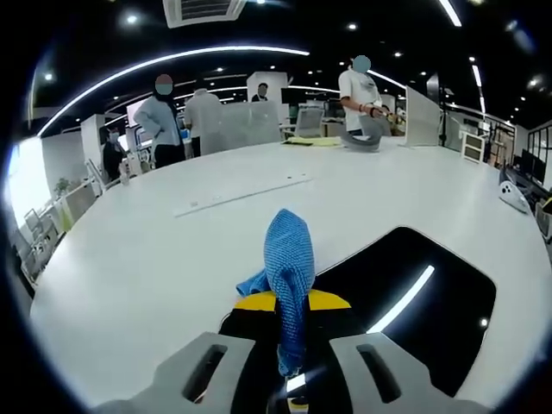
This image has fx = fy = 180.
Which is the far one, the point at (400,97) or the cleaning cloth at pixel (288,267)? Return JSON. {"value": "point at (400,97)"}
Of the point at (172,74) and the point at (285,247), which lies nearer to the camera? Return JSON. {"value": "point at (285,247)"}
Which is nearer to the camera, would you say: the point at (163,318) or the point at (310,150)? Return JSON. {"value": "point at (163,318)"}
